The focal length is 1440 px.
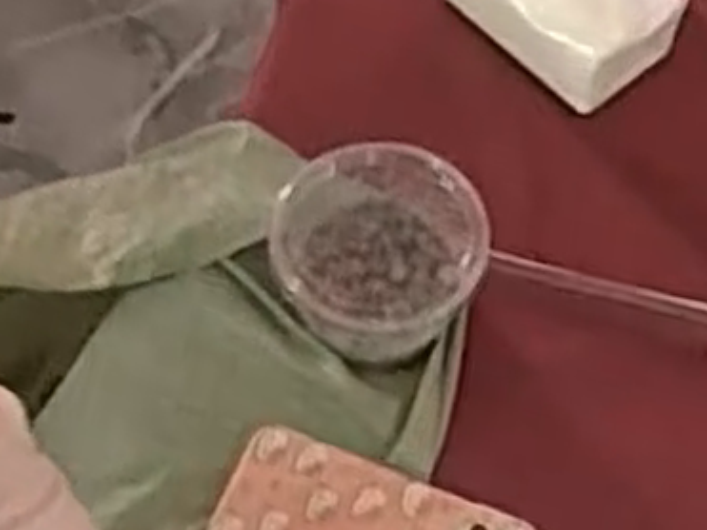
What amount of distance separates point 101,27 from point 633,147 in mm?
915

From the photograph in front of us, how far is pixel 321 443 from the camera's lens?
762 mm

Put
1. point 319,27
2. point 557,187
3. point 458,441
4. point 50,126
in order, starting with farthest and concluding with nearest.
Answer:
point 50,126 > point 319,27 > point 557,187 > point 458,441

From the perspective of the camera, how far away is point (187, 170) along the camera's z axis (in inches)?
33.94

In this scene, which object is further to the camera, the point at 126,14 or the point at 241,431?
the point at 126,14

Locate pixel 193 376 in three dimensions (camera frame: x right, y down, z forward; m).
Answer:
(-0.087, 0.061, 0.789)

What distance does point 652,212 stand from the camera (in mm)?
856

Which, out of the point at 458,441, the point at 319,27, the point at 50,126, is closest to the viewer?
the point at 458,441

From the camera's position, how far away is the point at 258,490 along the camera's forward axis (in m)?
0.746

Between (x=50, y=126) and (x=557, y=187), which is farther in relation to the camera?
(x=50, y=126)

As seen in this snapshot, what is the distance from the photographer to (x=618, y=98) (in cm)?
89.0

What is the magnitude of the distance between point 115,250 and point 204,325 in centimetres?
7.6

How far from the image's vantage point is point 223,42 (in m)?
1.617

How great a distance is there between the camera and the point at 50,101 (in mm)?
1601

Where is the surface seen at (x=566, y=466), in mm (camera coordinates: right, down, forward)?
(113, 107, 766)

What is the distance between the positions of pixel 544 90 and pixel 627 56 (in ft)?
0.202

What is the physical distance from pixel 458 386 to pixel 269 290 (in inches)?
4.63

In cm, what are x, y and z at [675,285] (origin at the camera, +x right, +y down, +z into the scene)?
(18.8, 1.2, 83.8)

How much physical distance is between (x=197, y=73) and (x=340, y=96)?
0.728 metres

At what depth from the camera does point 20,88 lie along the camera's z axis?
1.615 metres

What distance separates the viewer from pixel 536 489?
75.4cm

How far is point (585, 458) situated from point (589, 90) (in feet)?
0.763

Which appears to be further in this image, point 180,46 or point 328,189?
point 180,46
